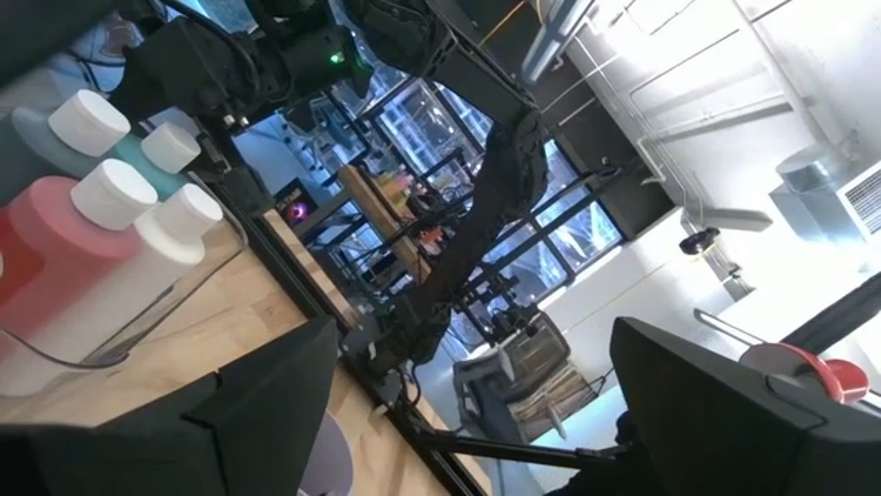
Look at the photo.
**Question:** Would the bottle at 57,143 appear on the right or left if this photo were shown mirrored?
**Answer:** right

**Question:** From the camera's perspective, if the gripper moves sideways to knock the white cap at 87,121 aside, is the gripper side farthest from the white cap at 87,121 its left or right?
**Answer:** right

